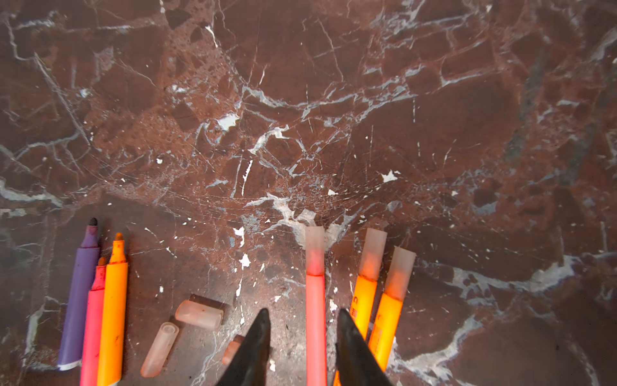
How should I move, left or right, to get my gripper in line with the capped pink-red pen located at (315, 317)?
Right!
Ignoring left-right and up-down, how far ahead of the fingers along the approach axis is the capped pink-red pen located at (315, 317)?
1.8 inches more.
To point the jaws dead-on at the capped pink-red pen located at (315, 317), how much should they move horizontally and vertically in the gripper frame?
It's 0.5 inches right and 2.5 inches down.
